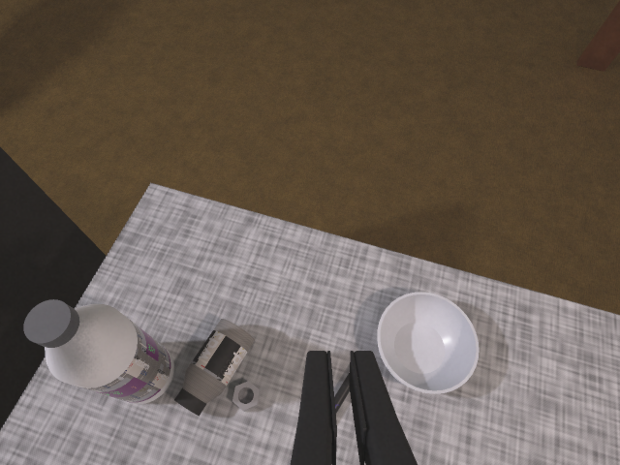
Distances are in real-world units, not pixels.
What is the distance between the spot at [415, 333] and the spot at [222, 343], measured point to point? 217 mm
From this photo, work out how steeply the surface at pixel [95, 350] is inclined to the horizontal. 64°
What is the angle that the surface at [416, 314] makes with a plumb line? 48°
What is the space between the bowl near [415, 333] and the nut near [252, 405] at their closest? 132 mm
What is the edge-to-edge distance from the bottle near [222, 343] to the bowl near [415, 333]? 132 mm
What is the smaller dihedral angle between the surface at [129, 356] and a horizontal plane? 90°
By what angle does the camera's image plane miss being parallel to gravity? 62°
